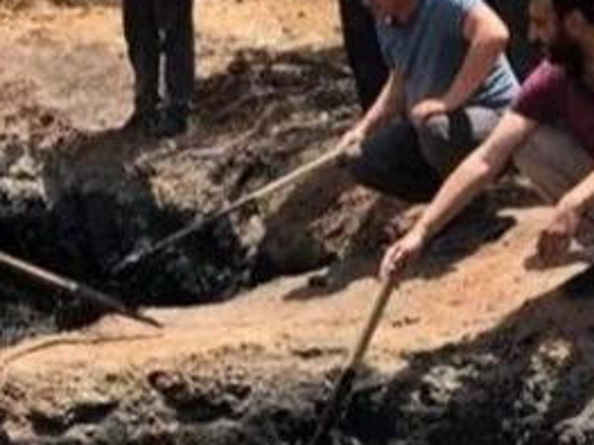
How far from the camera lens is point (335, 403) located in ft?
20.2

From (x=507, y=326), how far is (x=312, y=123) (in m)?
2.89

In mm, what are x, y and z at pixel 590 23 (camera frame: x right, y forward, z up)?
(839, 5716, 568)

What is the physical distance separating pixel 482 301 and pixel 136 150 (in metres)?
3.20

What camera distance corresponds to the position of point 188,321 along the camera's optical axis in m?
7.03

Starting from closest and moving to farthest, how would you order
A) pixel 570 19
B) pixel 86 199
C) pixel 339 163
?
pixel 570 19
pixel 339 163
pixel 86 199

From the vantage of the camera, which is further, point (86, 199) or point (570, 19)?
point (86, 199)

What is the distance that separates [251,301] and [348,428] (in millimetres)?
1099

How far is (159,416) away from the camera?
6.27 m

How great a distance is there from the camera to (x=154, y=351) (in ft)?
21.2

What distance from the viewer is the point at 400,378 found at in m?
6.27

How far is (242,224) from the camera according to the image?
861 cm

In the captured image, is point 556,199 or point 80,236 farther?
point 80,236

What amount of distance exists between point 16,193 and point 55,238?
31 centimetres

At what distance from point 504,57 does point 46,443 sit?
214 cm

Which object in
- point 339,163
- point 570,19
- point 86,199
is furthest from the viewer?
point 86,199

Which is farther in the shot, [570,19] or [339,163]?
[339,163]

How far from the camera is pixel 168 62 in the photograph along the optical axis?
9228mm

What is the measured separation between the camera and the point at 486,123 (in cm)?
670

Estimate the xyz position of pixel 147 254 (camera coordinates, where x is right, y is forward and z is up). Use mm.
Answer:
(-606, 8141, -129)

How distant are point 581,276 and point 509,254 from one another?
1.97 ft

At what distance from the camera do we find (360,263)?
7.38 meters

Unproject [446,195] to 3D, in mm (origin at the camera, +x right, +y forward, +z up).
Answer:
(427, 5731, 78)
